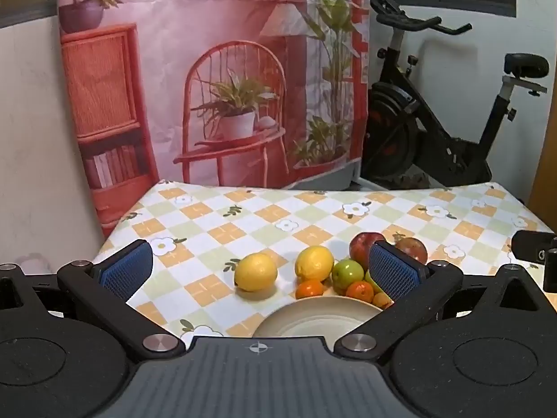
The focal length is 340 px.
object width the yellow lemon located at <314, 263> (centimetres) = 5.6
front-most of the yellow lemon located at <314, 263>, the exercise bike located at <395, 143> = yellow lemon
